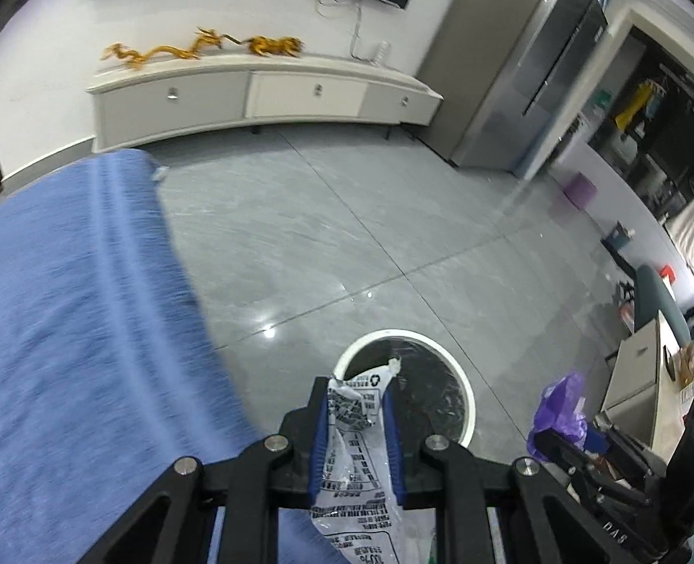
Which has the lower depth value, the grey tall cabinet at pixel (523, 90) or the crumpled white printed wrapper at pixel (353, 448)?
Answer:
the crumpled white printed wrapper
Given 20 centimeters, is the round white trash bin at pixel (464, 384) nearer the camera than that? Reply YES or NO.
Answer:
NO
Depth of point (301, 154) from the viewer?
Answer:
around 130 centimeters
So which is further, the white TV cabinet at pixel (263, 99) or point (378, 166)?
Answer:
point (378, 166)
